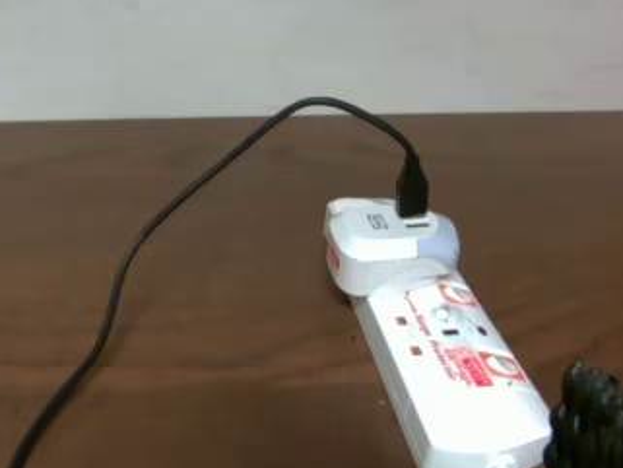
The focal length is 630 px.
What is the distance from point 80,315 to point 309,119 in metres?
0.333

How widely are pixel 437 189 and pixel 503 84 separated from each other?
7.83 inches

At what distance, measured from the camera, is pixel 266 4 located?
1.834ft

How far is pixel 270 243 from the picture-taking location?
16.85 inches

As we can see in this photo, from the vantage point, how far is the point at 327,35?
0.585m

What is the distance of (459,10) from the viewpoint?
0.598m

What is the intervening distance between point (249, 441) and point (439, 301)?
0.124 metres

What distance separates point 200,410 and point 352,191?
0.799 ft

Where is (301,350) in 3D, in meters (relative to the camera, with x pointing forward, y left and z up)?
(0.345, 0.006, -0.063)

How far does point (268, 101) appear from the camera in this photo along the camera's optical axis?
610mm

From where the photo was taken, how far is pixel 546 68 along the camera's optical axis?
647 mm

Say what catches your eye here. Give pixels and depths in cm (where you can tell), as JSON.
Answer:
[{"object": "socket", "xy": [453, 369], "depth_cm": 30.4}, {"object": "white adapter", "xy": [383, 235], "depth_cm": 34.4}, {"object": "black cable", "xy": [117, 290]}]

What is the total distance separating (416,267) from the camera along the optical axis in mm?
346

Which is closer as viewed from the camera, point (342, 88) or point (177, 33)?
point (177, 33)

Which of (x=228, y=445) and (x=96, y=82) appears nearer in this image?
(x=228, y=445)

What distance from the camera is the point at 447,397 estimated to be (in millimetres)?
291

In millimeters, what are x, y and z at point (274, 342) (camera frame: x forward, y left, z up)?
(349, 21, -60)

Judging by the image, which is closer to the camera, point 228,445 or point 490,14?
point 228,445
